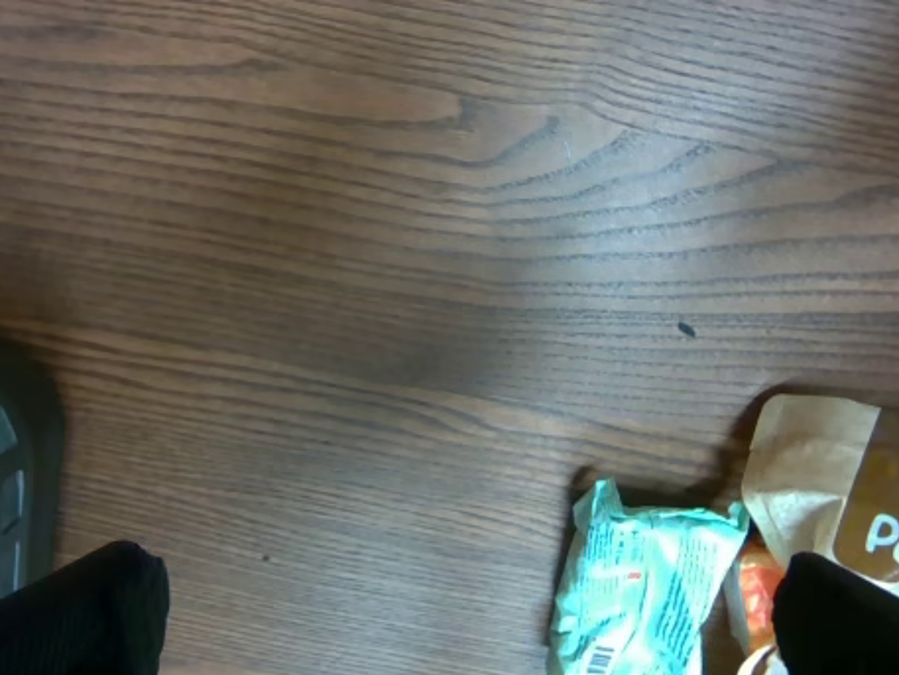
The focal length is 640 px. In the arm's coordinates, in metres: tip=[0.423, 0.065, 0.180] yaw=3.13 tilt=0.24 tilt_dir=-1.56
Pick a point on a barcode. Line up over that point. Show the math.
Barcode: at (600, 662)
Going straight down, the gripper lands at: (465, 343)
Gap right in the image ≈ 0.063 m
Gap up in the image ≈ -0.141 m
Image right, in the arm's axes = (cos(yaw), sin(yaw)) = (cos(3.13), sin(3.13)) = (-1.000, 0.012)
Image up, in the arm's axes = (-sin(yaw), cos(yaw)) = (-0.012, -1.000)
Move = gap right · image right + gap up · image up = 0.063 · (-1.000, 0.012) + (-0.141) · (-0.012, -1.000) = (-0.061, 0.142) m
New position = tip + move = (0.423, 0.065) + (-0.061, 0.142) = (0.362, 0.207) m
Length of the move = √((-0.061)² + 0.142²) = 0.155 m
Lined up already (within 0.02 m)? 0.155 ≥ 0.02, so no
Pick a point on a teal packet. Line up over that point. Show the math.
Teal packet: at (652, 553)
Going straight down, the gripper lands at: (465, 343)
Gap right in the image ≈ 0.079 m
Gap up in the image ≈ -0.082 m
Image right, in the arm's axes = (cos(yaw), sin(yaw)) = (cos(3.13), sin(3.13)) = (-1.000, 0.012)
Image up, in the arm's axes = (-sin(yaw), cos(yaw)) = (-0.012, -1.000)
Move = gap right · image right + gap up · image up = 0.079 · (-1.000, 0.012) + (-0.082) · (-0.012, -1.000) = (-0.078, 0.083) m
New position = tip + move = (0.423, 0.065) + (-0.078, 0.083) = (0.345, 0.148) m
Length of the move = √((-0.078)² + 0.083²) = 0.114 m
Lined up already (within 0.02 m)? 0.114 ≥ 0.02, so no
